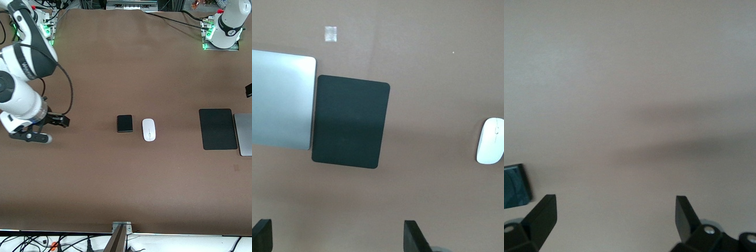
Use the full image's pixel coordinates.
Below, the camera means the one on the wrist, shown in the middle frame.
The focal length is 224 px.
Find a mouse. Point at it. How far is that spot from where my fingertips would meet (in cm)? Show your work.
Where the fingertips would meet: pixel (338, 225), depth: about 16.4 cm
Mouse: pixel (492, 141), depth: about 50.6 cm
Ahead = object depth - fingertip depth = 50.6 - 16.4 = 34.2 cm
Right of the fingertips: about 32.9 cm
Down from the fingertips: about -6.1 cm
Straight-line distance = sqrt(ahead^2 + right^2 + down^2) = sqrt(34.2^2 + 32.9^2 + (-6.1)^2) = 47.8 cm
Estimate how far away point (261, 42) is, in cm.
47.5
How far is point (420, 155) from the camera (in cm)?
53.9
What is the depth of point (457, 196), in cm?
56.9
